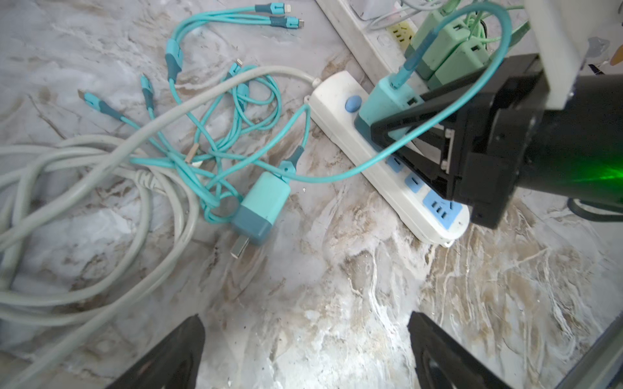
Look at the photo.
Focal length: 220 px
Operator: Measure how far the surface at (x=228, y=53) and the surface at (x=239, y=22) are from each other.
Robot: About 4.0 cm.
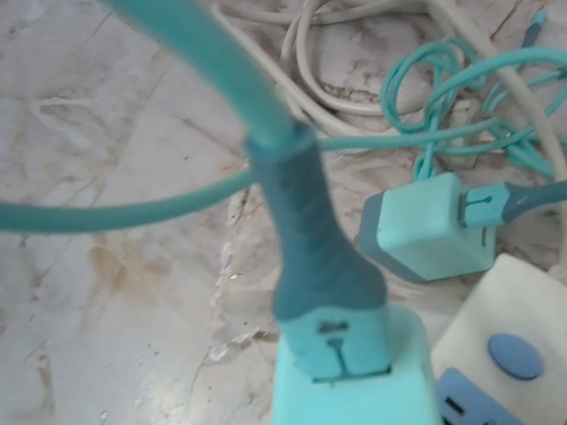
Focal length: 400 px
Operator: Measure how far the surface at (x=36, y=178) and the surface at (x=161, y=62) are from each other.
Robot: About 10.4 cm.
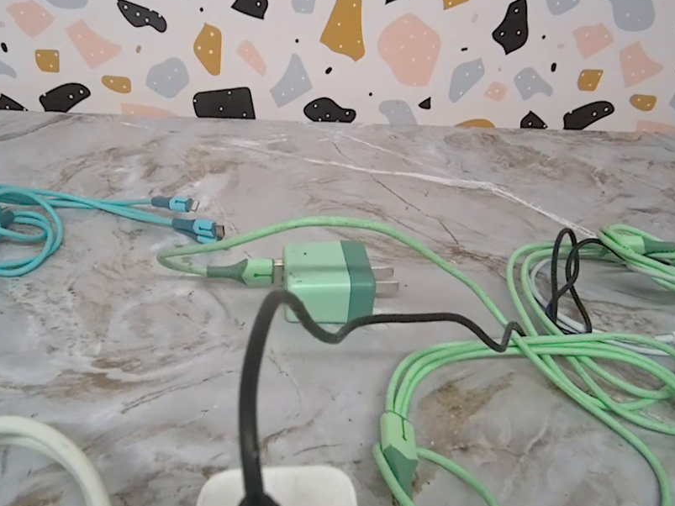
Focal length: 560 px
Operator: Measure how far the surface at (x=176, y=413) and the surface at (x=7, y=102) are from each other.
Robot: About 40.7 cm.
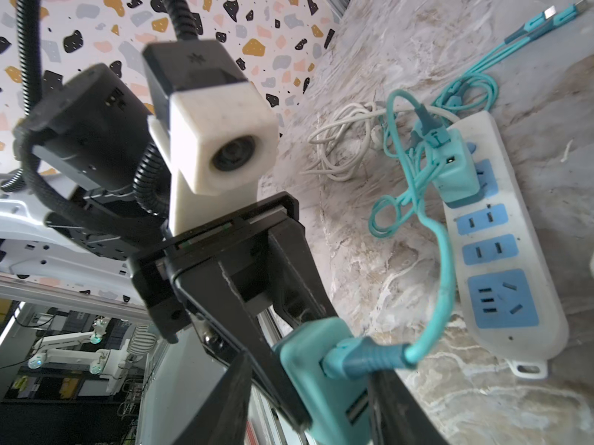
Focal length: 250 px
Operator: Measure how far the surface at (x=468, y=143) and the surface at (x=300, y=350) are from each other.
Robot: About 22.6 cm.
